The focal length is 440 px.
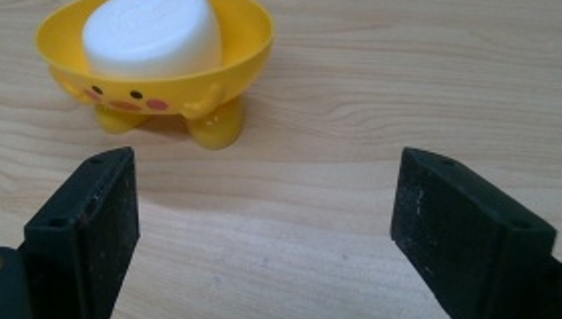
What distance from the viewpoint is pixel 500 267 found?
75 millimetres

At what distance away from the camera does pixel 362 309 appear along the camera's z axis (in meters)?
0.174

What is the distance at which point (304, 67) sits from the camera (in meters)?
0.260

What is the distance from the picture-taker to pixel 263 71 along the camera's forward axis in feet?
0.856

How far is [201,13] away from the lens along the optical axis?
0.198 metres

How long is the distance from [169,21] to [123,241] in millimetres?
134

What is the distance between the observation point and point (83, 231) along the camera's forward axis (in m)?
0.068

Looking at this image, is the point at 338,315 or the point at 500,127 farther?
the point at 500,127

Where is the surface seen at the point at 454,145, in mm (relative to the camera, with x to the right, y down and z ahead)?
(81, -7, 217)

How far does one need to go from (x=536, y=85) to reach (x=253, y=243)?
165 mm

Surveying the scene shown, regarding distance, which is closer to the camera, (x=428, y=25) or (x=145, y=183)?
(x=145, y=183)

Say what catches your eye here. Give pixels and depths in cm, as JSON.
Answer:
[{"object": "white oval soap bar", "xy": [153, 29], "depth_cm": 19.2}, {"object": "yellow duck-faced dish", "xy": [157, 81], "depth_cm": 18.0}]

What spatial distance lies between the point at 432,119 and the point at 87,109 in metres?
0.196

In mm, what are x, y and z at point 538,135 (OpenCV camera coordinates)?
(119, -11, 217)

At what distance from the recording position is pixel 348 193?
0.206m

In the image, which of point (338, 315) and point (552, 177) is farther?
point (552, 177)

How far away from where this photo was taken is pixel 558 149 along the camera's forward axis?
0.695 feet

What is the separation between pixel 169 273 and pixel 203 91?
3.21 inches
